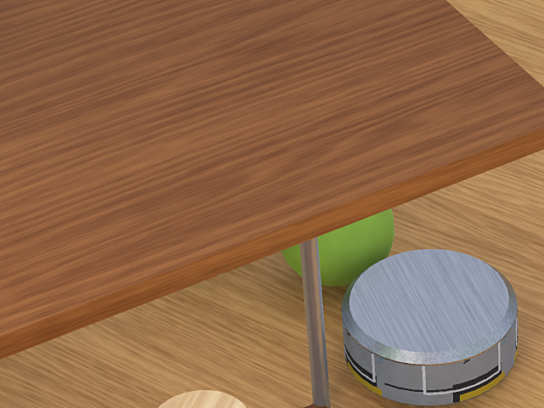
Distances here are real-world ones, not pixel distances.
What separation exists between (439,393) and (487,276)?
2.65 inches

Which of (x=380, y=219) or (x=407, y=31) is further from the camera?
(x=380, y=219)

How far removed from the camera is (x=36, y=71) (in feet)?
2.77

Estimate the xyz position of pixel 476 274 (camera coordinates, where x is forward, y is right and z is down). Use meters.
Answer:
(1.166, 0.100, 0.034)

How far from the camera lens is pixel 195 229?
76.9cm

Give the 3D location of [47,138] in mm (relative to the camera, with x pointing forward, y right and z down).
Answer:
(814, -76, -22)

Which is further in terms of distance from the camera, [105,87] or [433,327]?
[433,327]

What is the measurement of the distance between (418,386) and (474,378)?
27mm

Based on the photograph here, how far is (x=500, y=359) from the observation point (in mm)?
1140

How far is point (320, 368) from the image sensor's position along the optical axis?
1123mm

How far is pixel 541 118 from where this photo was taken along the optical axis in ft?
2.63

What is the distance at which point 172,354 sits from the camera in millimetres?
1188

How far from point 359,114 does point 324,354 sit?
323mm

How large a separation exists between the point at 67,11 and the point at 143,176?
108 mm

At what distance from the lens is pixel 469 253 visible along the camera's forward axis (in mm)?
1234

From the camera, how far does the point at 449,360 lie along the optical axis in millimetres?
1123

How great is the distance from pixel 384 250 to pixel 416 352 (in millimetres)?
89

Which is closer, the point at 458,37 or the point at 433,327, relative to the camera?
the point at 458,37

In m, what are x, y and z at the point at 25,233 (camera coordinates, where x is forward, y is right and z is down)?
(0.773, -0.080, 0.009)

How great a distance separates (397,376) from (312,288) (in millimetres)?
72

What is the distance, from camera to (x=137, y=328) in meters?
1.21
